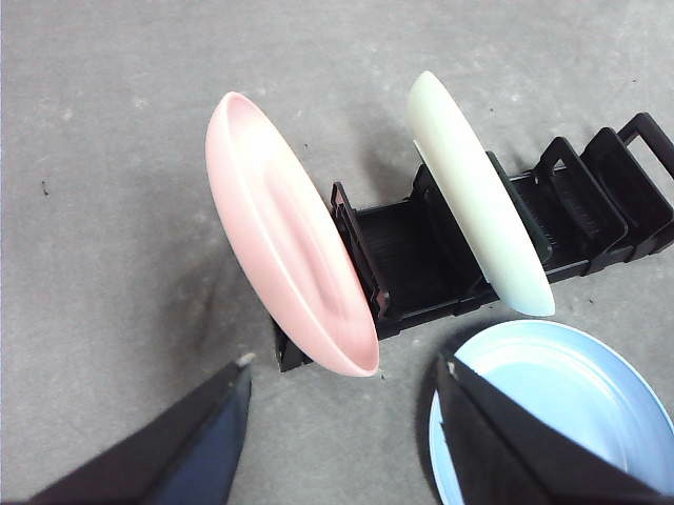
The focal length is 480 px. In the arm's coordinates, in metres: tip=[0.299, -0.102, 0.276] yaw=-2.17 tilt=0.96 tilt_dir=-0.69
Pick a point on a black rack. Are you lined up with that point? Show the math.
Black rack: at (593, 210)
Where the gripper would land, going straight down: (301, 499)
Gap right in the picture ≈ 0.249 m
Gap up in the picture ≈ 0.227 m
Picture right, in the arm's axes = (cos(yaw), sin(yaw)) = (cos(-2.17), sin(-2.17)) = (-0.564, -0.826)
Picture up, in the arm's axes = (-sin(yaw), cos(yaw)) = (0.826, -0.564)
Move = gap right × picture right + gap up × picture up = 0.249 × (-0.564, -0.826) + 0.227 × (0.826, -0.564) = (0.047, -0.334) m
Target = tip + move = (0.299, -0.102) + (0.047, -0.334) = (0.346, -0.436) m
Distance to move = √(0.047² + (-0.334)²) = 0.337 m
Lined up (within 0.02 m)? 0.337 ≥ 0.02, so no
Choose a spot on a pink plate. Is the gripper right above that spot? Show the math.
Pink plate: at (260, 234)
Where the gripper would land, going straight down: (301, 499)
Gap right in the picture ≈ -0.032 m
Gap up in the picture ≈ 0.087 m
Picture right, in the arm's axes = (cos(yaw), sin(yaw)) = (cos(-2.17), sin(-2.17)) = (-0.564, -0.826)
Picture up, in the arm's axes = (-sin(yaw), cos(yaw)) = (0.826, -0.564)
Move = gap right × picture right + gap up × picture up = -0.032 × (-0.564, -0.826) + 0.087 × (0.826, -0.564) = (0.090, -0.023) m
Target = tip + move = (0.299, -0.102) + (0.090, -0.023) = (0.389, -0.125) m
Distance to move = √(0.090² + (-0.023)²) = 0.093 m
Lined up (within 0.02 m)? 0.093 ≥ 0.02, so no
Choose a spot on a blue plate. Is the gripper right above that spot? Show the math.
Blue plate: at (549, 365)
Where the gripper would land, going straight down: (301, 499)
Gap right in the picture ≈ 0.205 m
Gap up in the picture ≈ 0.102 m
Picture right, in the arm's axes = (cos(yaw), sin(yaw)) = (cos(-2.17), sin(-2.17)) = (-0.564, -0.826)
Picture up, in the arm's axes = (-sin(yaw), cos(yaw)) = (0.826, -0.564)
Move = gap right × picture right + gap up × picture up = 0.205 × (-0.564, -0.826) + 0.102 × (0.826, -0.564) = (-0.031, -0.227) m
Target = tip + move = (0.299, -0.102) + (-0.031, -0.227) = (0.268, -0.329) m
Distance to move = √((-0.031)² + (-0.227)²) = 0.229 m
Lined up (within 0.02 m)? 0.229 ≥ 0.02, so no
